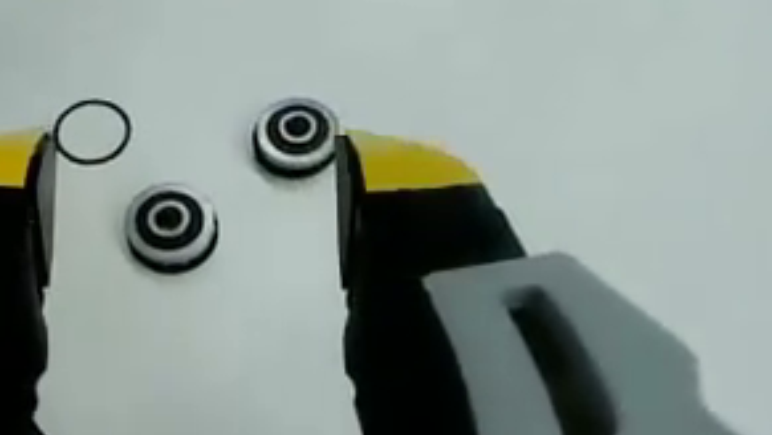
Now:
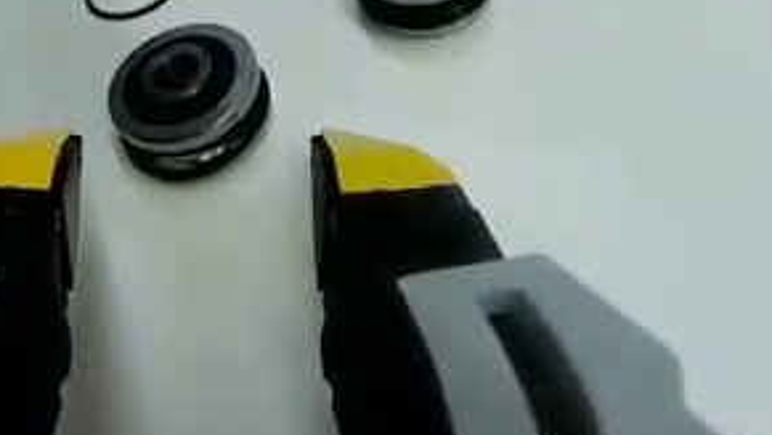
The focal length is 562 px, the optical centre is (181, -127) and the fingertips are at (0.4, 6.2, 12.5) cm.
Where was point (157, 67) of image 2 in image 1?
[156, 213]
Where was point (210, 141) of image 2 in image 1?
[190, 253]
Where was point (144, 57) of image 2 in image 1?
[144, 206]
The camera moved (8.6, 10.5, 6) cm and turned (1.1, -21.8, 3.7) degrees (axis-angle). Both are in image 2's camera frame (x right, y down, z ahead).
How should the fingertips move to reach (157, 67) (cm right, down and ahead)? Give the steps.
In image 1: (156, 213)
Lens distortion: large, but it mostly cancels out here
Corrected for the turn = (156, 213) rotated by (-1.1, 21.8, -3.7) degrees = (403, 245)
Shift in x = 403 - 157 = 246 px
Pixels from centre = 403 - 181 = 222 px
Depth = (focal length × move right - pixels from centre × move ahead) / shift = (562 × 8.6 - 222 × 6) / 246 = (4833.2 - 1332) / 246 = 3501.2 / 246 = 14.2 cm
Right of the camera ≈ -0.6 cm
Down from the camera ≈ 5.1 cm
From the fingertips = (right, down, depth) - fingertips = (-0.6, 5.1, 14.2) - (0.4, 6.2, 12.5) = (-1.0, -1.1, 1.7) cm
Between the fingers? no
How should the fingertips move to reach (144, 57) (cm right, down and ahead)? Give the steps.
In image 1: (144, 206)
Lens distortion: large, but it mostly cancels out here
Corrected for the turn = (144, 206) rotated by (-1.1, 21.8, -3.7) degrees = (389, 235)
Shift in x = 389 - 144 = 245 px
Pixels from centre = 389 - 181 = 208 px
Depth = (focal length × move right - pixels from centre × move ahead) / shift = (562 × 8.6 - 208 × 6) / 245 = (4833.2 - 1248) / 245 = 3585.2 / 245 = 14.6 cm
Right of the camera ≈ -1.0 cm
Down from the camera ≈ 5.0 cm
From the fingertips = (right, down, depth) - fingertips = (-1.0, 5.0, 14.6) - (0.4, 6.2, 12.5) = (-1.4, -1.2, 2.1) cm
Between the fingers? no
